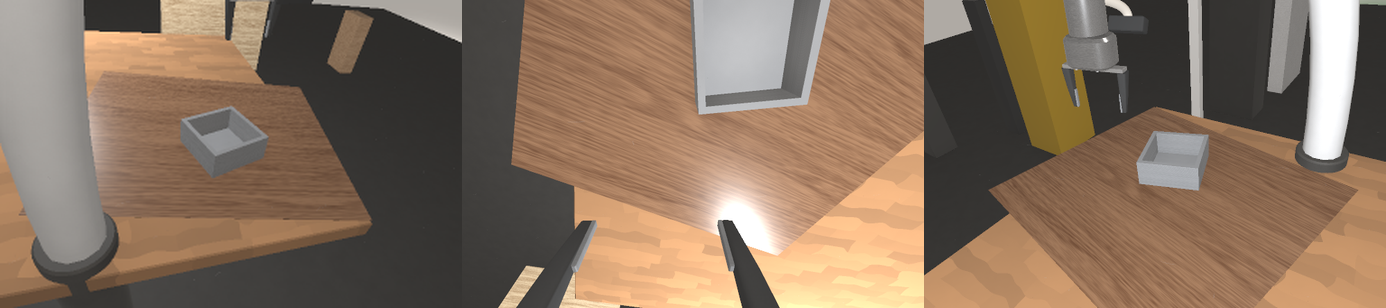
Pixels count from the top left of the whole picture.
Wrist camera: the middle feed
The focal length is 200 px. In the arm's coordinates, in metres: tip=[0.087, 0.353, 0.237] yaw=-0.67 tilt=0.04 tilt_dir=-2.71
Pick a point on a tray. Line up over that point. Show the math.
Tray: at (758, 36)
Going straight down, the gripper lands at: (668, 124)
Error right in the image ≈ 0.096 m
Error up in the image ≈ 0.101 m
Image right, in the arm's axes = (cos(yaw), sin(yaw)) = (cos(-0.67), sin(-0.67)) = (0.784, -0.621)
Image up, in the arm's axes = (-sin(yaw), cos(yaw)) = (0.621, 0.784)
Move = error right × image right + error up × image up = 0.096 × (0.784, -0.621) + 0.101 × (0.621, 0.784) = (0.138, 0.020) m
Target = tip + move = (0.087, 0.353) + (0.138, 0.020) = (0.225, 0.373) m
Distance to move = √(0.138² + 0.020²) = 0.139 m
Lined up already (within 0.02 m)? 0.139 ≥ 0.02, so no
